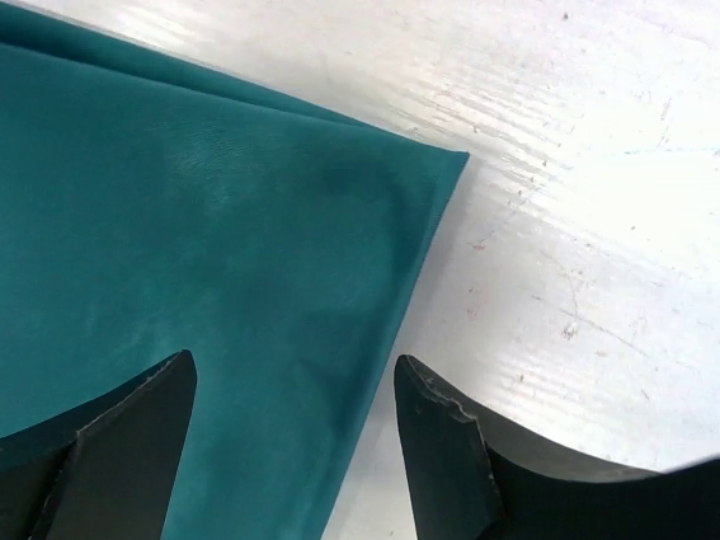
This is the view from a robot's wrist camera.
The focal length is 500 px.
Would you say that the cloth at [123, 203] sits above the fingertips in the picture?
yes

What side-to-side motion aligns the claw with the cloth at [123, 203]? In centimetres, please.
6.5 centimetres left

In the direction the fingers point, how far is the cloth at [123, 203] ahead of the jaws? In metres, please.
roughly 0.066 metres

